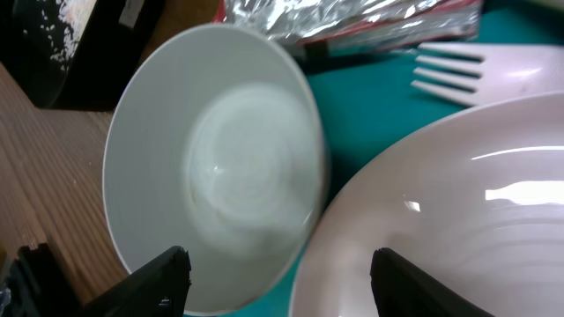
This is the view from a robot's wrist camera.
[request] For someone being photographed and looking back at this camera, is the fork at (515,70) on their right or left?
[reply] left
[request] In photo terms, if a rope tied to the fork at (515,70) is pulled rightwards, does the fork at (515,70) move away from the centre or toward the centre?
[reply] away from the centre
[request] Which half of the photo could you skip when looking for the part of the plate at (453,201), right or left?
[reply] left
